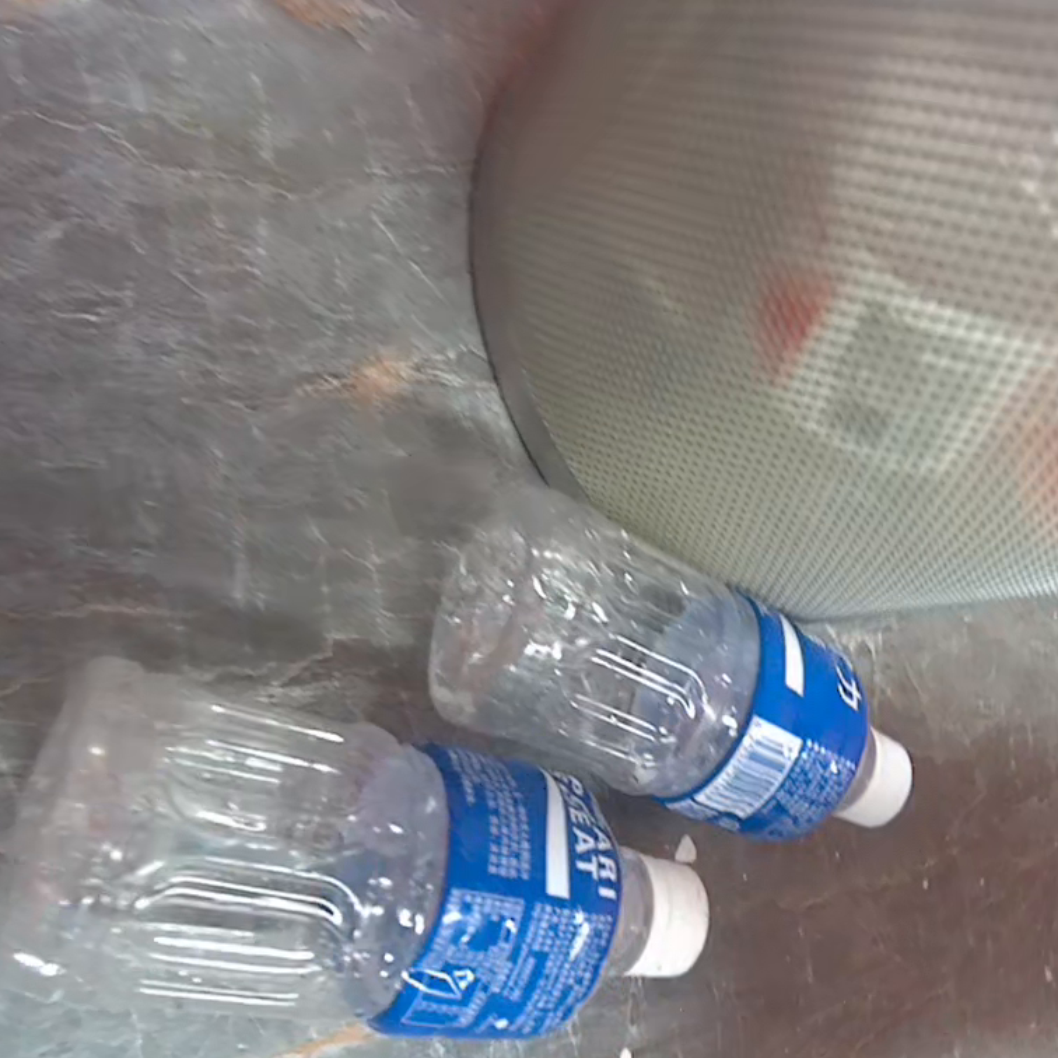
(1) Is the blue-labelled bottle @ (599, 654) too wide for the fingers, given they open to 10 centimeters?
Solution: No.
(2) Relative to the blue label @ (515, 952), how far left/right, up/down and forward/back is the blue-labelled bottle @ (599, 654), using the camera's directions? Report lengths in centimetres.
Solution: Right 1.7 centimeters; up 6.2 centimeters; forward 2.5 centimeters.
